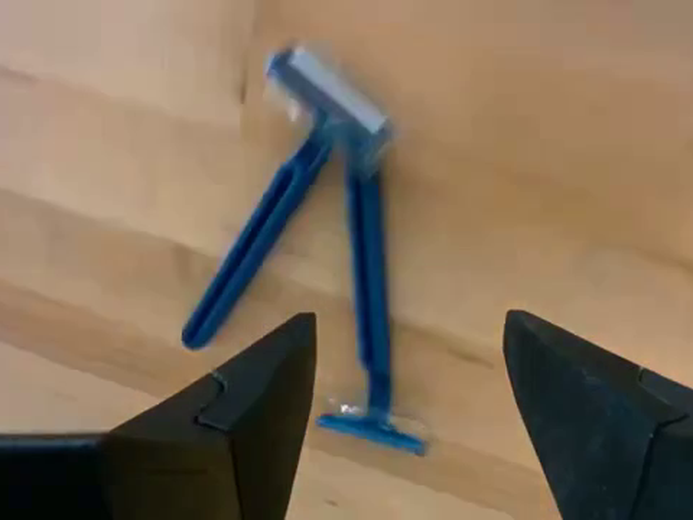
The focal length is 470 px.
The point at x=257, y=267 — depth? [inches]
Close to 7 inches.
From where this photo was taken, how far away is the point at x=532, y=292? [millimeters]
Its depth is about 148 millimeters.
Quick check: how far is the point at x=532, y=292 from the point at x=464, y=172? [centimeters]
4 centimeters
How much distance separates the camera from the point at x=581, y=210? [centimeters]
14 centimeters or so.
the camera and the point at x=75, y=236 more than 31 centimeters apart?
No.
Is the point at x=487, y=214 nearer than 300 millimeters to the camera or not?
Yes.
